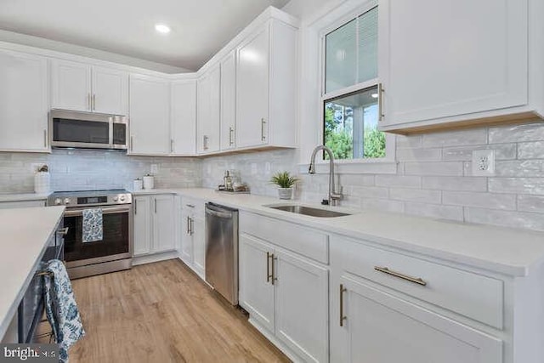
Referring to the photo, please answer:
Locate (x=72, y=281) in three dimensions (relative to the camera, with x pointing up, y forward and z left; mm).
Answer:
(-1047, 2924, 2082)

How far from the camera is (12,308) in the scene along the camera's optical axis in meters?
0.57

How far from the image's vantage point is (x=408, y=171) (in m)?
1.67

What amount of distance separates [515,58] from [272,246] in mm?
1467

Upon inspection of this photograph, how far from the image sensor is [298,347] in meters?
1.58

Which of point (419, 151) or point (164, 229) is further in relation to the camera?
point (164, 229)

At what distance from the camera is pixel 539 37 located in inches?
38.2

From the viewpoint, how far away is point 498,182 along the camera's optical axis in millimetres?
1302

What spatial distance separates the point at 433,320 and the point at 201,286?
2295 mm

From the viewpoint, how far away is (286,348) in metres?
1.73

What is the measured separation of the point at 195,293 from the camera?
2.62m

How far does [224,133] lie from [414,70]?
7.04ft

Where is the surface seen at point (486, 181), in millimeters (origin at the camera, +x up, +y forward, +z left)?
(0, 1341, -1028)

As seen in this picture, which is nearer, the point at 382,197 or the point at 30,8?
the point at 382,197

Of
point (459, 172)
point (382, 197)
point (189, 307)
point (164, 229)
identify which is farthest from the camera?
point (164, 229)

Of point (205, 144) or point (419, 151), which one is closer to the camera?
point (419, 151)

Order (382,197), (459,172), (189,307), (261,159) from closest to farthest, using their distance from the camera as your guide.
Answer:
(459,172)
(382,197)
(189,307)
(261,159)

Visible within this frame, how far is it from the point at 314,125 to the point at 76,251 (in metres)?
2.78

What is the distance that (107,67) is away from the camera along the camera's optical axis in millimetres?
3395

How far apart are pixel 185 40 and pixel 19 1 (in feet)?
4.97

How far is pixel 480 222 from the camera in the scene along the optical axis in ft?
4.47

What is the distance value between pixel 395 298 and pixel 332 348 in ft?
1.64

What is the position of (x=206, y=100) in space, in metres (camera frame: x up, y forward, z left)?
(1.04, 3.59, 0.85)
